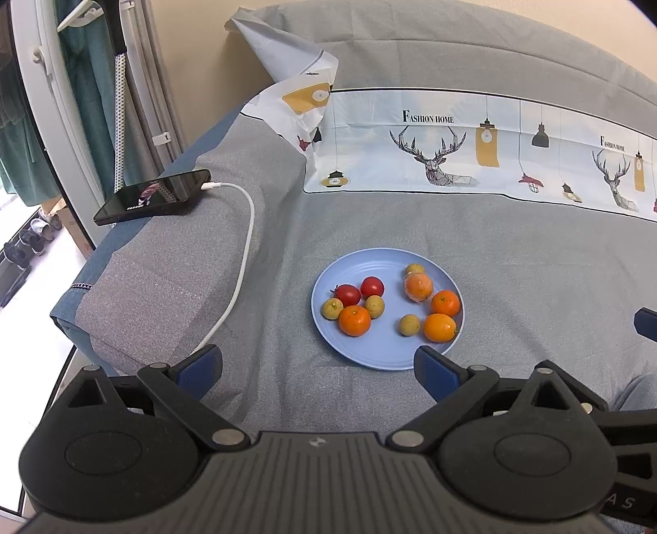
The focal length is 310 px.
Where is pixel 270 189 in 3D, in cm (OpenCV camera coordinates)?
(-7.1, -11.9, 41.1)

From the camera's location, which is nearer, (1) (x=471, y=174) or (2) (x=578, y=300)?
(2) (x=578, y=300)

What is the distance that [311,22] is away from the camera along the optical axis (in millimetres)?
527

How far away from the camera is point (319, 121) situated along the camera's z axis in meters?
0.64

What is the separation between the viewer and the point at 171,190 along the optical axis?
31.4 centimetres

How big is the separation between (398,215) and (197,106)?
0.78m

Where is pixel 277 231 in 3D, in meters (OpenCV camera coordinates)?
(-0.065, -0.064, 0.444)

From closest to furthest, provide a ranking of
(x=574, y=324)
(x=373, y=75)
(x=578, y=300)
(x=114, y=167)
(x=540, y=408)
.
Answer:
(x=540, y=408) → (x=574, y=324) → (x=578, y=300) → (x=373, y=75) → (x=114, y=167)

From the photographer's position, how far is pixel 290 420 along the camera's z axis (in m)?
0.30

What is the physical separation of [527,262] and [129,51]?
3.136ft

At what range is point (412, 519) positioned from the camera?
1.45 inches

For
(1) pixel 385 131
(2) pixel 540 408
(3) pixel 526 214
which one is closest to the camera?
(2) pixel 540 408

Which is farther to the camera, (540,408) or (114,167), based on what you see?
(114,167)

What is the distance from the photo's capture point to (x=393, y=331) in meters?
0.37

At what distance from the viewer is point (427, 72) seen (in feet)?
1.84

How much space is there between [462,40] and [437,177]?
1.177 feet

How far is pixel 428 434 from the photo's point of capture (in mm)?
60

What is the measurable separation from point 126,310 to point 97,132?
77.5 centimetres

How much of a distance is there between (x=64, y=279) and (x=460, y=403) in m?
1.65

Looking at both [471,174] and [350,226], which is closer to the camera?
[350,226]

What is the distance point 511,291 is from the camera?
0.40 m

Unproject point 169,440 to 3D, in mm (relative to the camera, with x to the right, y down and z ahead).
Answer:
(-33, 36, 54)

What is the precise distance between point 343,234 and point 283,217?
108 mm
